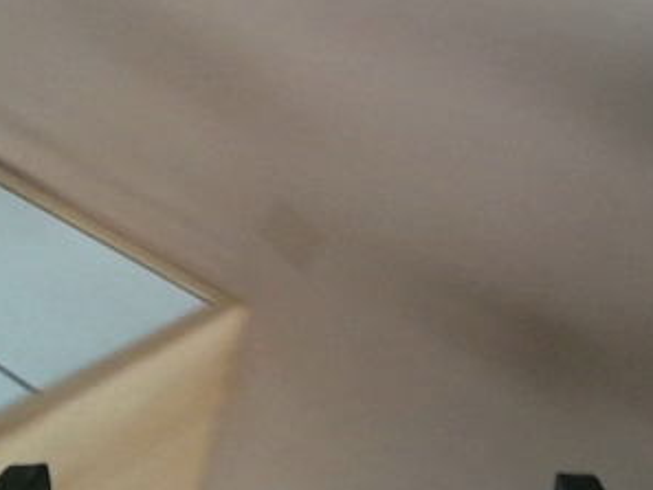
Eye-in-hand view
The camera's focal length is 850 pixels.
- Please tell me the depth of point <53, 150> as seen from the camera. I need it in mm. Number only.
= 432
- Are the camera and point <16, 376> separated by more than 190 mm? Answer yes or no.
= yes
- Of point <585, 14> and point <284, 29>, which has the smaller depth?
= point <585, 14>
- Determine whether point <128, 429> is located at a distance greater than 700 mm from the camera. Answer yes or no.
= no
